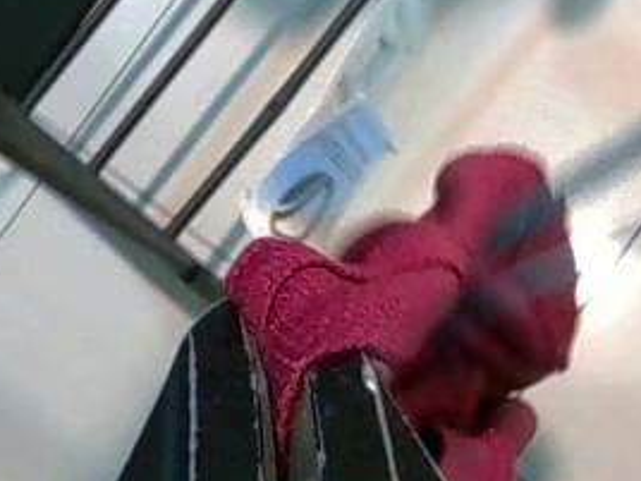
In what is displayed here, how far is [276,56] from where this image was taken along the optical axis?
100.4 centimetres

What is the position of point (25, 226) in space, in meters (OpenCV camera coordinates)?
(-0.328, -0.017, 1.033)

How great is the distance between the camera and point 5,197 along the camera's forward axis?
3.443 feet

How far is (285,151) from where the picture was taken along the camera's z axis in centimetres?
92.7

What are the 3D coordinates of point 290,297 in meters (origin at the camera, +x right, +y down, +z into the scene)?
(-0.003, 0.006, 0.097)

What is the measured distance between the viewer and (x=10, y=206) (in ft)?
3.426

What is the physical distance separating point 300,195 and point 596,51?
0.324 metres

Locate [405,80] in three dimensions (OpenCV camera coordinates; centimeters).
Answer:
(8.3, -16.5, 98.8)

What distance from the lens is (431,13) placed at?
3.266 feet

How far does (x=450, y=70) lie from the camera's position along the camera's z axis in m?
0.983

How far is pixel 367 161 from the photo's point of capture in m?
0.922

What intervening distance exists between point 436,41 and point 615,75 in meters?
0.174

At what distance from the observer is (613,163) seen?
3.072ft

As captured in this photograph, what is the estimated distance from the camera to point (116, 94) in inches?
40.51

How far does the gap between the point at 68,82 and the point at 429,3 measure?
1.312 ft
